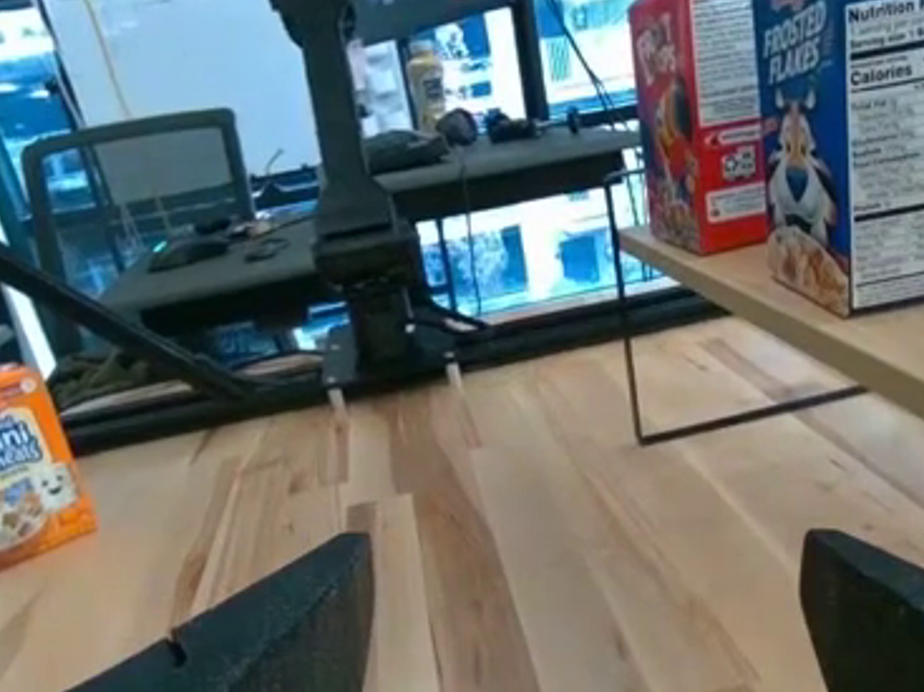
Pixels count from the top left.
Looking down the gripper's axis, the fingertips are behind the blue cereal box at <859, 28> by 18.0 centimetres.
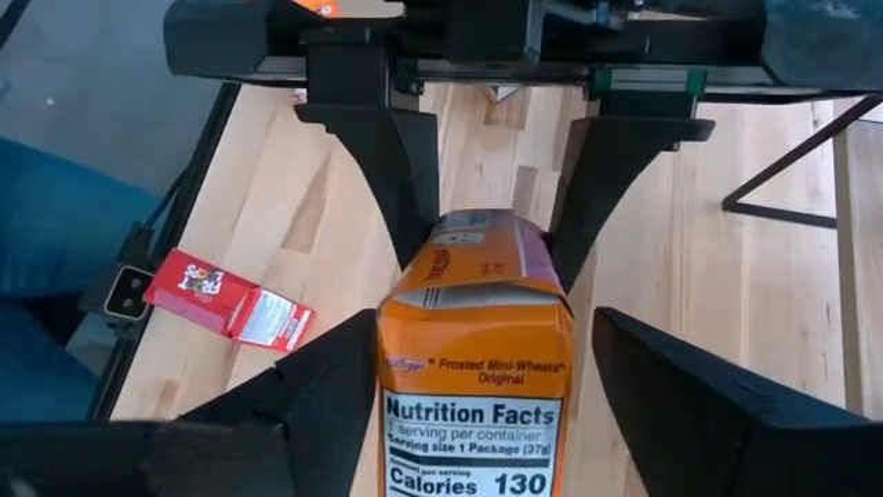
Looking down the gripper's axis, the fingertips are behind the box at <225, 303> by 16.7 centimetres.
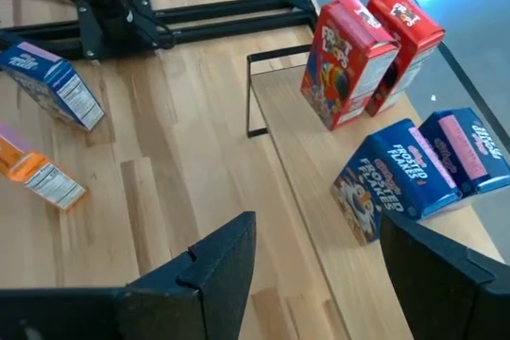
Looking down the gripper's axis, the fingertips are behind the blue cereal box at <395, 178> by 11.5 centimetres.
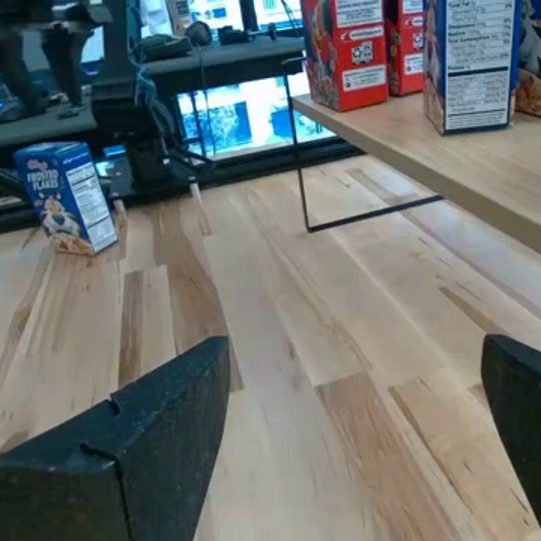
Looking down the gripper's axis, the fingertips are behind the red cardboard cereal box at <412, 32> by 33.4 centimetres.
